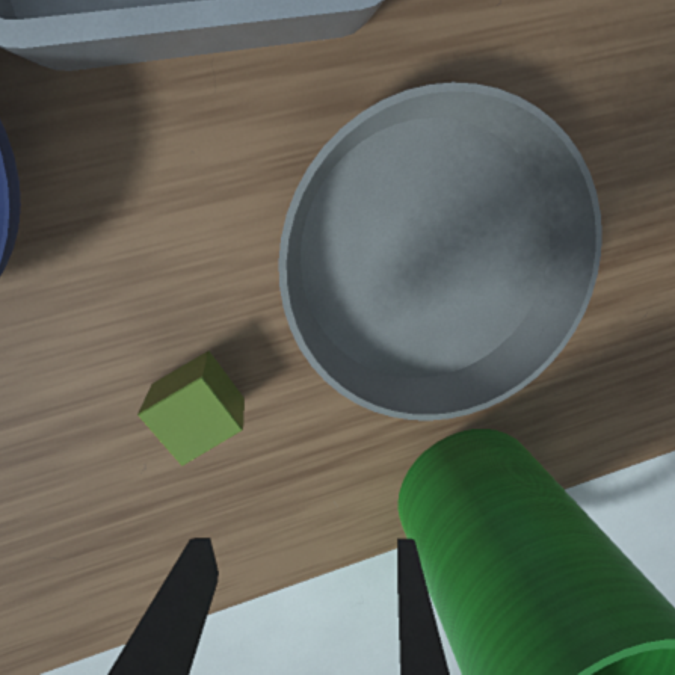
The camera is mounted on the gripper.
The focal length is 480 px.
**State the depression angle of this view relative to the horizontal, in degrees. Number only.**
68

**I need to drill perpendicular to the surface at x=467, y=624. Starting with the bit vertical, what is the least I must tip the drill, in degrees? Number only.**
90

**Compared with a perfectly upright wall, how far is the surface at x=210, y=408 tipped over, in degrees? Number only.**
90

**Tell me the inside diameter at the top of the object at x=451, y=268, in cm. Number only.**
11.5

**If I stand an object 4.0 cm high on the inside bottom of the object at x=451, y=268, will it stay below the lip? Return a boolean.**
False

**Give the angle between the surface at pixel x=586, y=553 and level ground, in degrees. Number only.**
90

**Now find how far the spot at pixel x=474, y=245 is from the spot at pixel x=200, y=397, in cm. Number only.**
11.7

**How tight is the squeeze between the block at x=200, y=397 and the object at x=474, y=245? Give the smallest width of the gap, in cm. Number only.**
3.3

